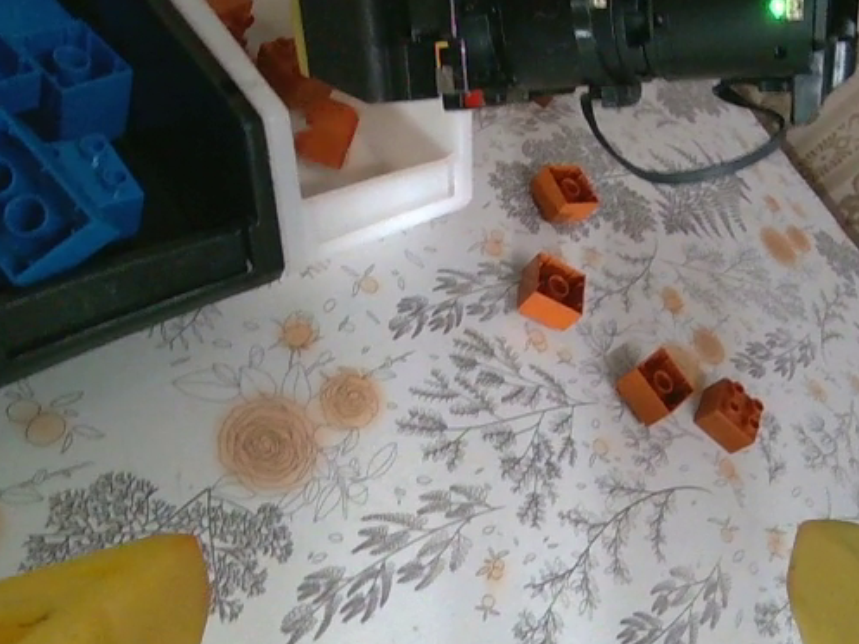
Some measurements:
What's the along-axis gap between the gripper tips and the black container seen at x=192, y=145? 0.208 m
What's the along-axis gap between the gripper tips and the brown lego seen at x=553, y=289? 0.276 m
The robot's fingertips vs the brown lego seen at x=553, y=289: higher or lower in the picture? Lower
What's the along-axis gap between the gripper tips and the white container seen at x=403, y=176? 0.251 m
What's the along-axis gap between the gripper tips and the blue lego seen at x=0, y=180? 0.147 m
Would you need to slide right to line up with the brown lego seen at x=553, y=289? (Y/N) Y
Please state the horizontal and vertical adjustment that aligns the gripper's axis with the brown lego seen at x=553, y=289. Right by 0.036 m; down by 0.079 m
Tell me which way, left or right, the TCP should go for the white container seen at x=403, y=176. Left
